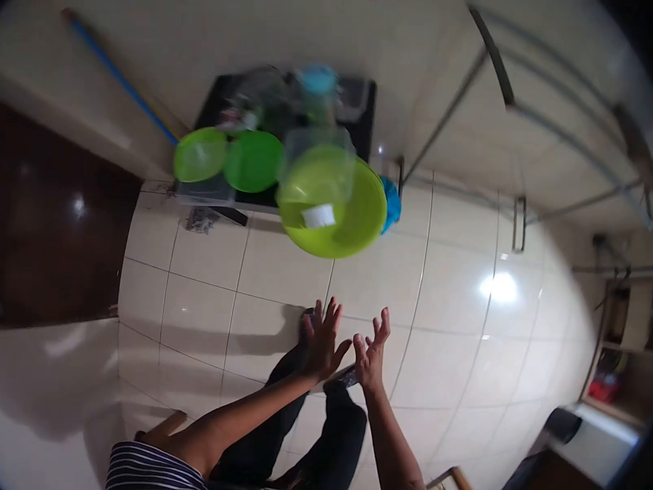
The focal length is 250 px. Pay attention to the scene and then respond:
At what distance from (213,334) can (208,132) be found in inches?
35.87

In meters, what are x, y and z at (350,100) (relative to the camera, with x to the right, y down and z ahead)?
(0.072, -0.394, 0.607)

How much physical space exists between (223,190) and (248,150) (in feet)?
0.378

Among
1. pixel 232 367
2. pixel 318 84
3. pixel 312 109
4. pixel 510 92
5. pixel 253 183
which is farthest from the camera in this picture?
pixel 232 367

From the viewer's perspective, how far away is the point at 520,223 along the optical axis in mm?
1044

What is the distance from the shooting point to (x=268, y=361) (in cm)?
104.3

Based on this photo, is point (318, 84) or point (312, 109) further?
point (312, 109)

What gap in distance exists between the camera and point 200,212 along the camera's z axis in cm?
104.6

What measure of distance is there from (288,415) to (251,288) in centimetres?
67.4

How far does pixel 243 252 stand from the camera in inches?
43.32

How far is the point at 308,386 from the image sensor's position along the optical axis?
0.411 meters

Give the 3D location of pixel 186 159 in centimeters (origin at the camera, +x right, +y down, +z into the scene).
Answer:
(-36.0, -22.7, 55.5)

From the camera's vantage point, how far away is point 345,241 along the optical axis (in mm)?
557

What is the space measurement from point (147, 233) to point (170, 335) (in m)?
0.570

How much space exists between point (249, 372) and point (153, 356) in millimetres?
588

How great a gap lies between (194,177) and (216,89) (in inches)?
11.75

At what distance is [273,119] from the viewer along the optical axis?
52.0 cm

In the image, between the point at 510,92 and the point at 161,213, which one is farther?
the point at 161,213

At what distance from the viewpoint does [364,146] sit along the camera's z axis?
585mm

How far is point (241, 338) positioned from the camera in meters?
1.052

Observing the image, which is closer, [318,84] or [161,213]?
[318,84]

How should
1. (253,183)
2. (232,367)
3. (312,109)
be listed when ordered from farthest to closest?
(232,367) → (253,183) → (312,109)

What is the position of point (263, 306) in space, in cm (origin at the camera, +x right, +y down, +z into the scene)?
(-27.7, 27.1, 106.9)
